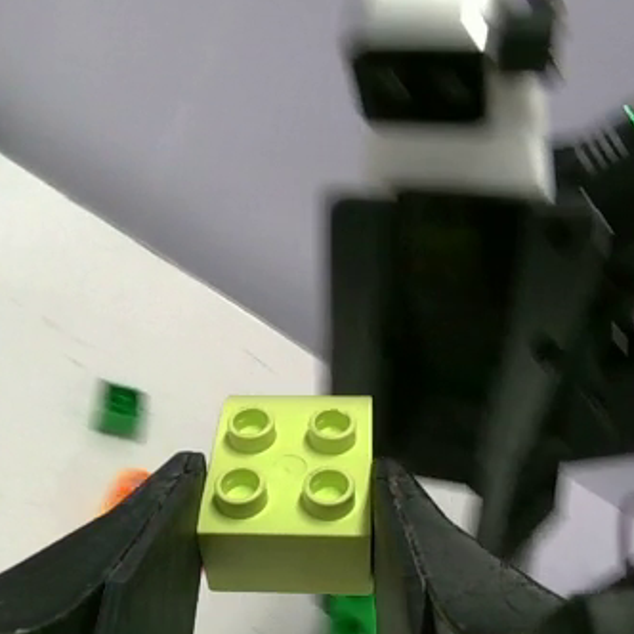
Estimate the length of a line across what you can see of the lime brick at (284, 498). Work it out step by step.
Physical size ≈ 3.9 cm
Edges: (284, 396), (284, 592)
Apparent size = 592 - 396 = 196 px
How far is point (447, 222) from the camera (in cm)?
23.3
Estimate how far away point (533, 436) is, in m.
0.206
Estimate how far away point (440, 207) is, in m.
0.232
